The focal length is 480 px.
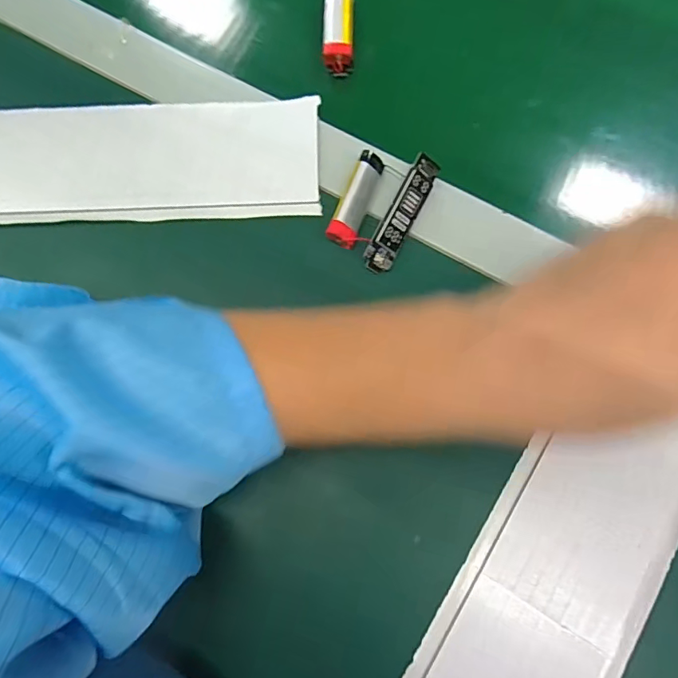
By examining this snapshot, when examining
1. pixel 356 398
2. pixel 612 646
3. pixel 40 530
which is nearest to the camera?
pixel 40 530

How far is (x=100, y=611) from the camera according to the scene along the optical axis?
145 mm

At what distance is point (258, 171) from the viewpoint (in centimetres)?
28.5

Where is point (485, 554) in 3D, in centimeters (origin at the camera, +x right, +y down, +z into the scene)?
(7.0, 10.3, 23.1)

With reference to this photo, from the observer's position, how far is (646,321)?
15.2 cm

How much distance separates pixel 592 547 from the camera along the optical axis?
0.753 ft

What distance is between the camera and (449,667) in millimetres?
218

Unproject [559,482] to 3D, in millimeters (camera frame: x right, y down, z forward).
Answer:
(108, 70, 236)

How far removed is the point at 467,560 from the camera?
0.232 meters

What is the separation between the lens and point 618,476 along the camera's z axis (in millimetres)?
236

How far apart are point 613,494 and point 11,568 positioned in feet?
0.801

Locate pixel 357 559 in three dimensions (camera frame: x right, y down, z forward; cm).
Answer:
(0.9, 10.9, 23.9)

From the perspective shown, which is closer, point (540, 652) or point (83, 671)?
point (83, 671)

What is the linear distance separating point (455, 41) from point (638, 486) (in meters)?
0.580

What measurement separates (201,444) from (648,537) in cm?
21.1

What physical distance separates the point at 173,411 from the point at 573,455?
0.190m

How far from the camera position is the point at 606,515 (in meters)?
0.232

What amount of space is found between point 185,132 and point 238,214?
0.062m

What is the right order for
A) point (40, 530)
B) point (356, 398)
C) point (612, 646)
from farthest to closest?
point (612, 646)
point (356, 398)
point (40, 530)

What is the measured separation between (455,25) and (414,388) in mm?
598

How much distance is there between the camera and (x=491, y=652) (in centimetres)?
22.0

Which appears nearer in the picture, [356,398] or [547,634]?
[356,398]

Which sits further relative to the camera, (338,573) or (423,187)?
(423,187)
